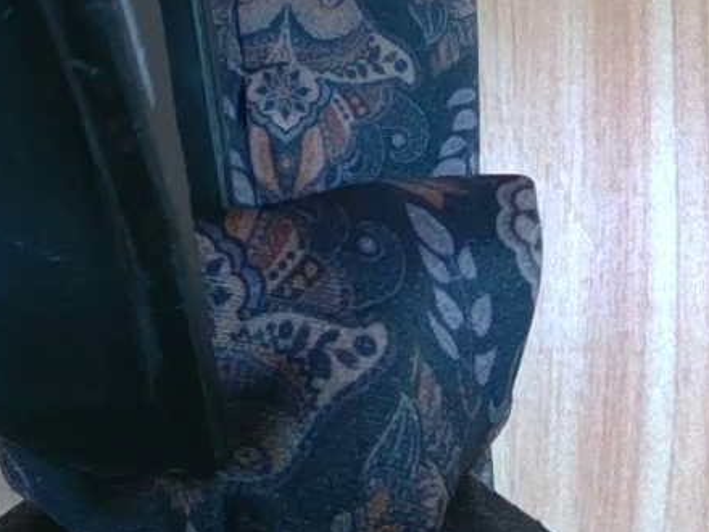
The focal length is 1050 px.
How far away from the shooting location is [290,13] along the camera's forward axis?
157mm

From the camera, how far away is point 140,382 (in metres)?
0.084

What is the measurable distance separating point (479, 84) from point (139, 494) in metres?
0.088

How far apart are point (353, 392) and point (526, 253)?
2.8cm

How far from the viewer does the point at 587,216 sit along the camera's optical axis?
16.2 cm

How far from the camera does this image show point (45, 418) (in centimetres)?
8.7

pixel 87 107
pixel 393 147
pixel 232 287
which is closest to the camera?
pixel 87 107

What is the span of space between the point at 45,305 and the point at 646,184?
0.113 metres

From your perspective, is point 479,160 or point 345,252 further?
point 479,160

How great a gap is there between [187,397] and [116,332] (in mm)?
11

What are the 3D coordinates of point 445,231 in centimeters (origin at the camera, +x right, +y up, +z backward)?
(0.9, 0.4, -11.2)

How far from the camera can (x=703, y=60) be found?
16.6 centimetres

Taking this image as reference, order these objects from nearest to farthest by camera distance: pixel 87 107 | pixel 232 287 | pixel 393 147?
1. pixel 87 107
2. pixel 232 287
3. pixel 393 147

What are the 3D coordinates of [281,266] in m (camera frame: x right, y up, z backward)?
(-0.008, 0.000, -0.106)

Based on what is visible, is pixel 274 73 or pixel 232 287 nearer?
pixel 232 287

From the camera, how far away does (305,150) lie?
15.3 cm

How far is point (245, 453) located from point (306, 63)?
7.4 centimetres

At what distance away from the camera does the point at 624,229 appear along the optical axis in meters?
0.162

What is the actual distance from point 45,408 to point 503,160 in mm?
94

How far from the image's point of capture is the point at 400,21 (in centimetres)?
15.7

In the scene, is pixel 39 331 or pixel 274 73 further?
pixel 274 73

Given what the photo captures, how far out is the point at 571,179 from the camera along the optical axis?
0.534 feet

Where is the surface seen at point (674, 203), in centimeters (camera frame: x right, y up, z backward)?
(4.8, 0.9, -16.3)
